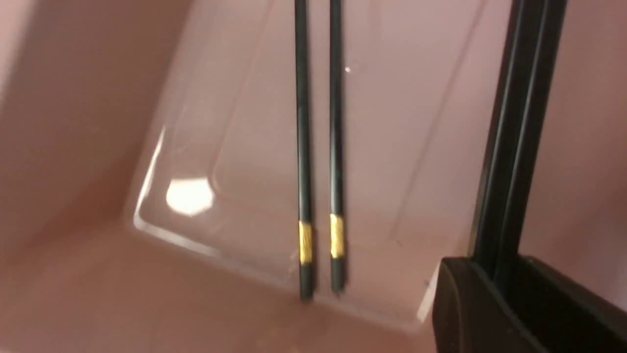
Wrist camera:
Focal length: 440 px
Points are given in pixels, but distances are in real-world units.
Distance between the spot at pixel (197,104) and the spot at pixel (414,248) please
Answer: Around 13.7 centimetres
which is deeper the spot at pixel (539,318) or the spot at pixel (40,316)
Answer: The spot at pixel (40,316)
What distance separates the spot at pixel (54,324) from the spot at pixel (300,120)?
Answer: Around 13.9 centimetres
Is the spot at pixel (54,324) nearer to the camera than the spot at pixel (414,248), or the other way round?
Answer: The spot at pixel (54,324)
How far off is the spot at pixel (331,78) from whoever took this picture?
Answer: Around 22.8 centimetres
